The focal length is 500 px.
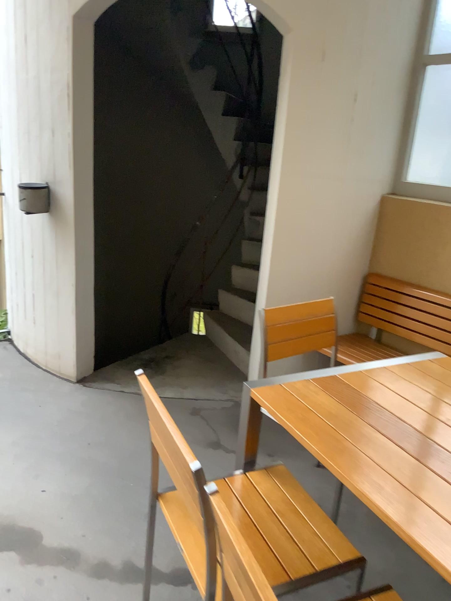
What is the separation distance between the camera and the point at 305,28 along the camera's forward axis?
2.45 meters

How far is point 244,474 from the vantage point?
162 cm

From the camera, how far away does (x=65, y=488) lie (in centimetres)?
212

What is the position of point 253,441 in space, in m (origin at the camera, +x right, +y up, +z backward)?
(0.10, -0.49, -1.66)

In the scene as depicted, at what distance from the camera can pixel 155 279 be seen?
3.92 metres

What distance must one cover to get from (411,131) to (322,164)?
0.66 metres

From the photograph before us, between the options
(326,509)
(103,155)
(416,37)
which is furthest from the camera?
(103,155)

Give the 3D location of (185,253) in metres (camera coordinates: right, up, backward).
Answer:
(-0.31, 0.32, -3.95)

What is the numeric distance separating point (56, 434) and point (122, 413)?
37 cm

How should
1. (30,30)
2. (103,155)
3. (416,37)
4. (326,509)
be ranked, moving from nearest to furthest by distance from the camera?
(326,509), (30,30), (416,37), (103,155)

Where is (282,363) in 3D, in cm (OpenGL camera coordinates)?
(26, -32, -229)

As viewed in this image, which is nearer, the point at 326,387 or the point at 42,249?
the point at 326,387

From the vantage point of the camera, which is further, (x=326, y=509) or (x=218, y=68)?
(x=218, y=68)

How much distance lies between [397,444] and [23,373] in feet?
7.99

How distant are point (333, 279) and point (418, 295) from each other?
1.58 ft

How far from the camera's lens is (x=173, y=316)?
402 cm

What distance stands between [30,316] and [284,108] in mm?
2024

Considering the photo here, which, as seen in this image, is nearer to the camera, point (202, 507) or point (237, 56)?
point (202, 507)

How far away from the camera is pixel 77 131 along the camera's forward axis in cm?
269

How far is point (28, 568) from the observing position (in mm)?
1717

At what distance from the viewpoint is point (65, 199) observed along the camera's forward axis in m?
2.75

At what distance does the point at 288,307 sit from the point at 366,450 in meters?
0.94

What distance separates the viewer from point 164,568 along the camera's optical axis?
69.6 inches
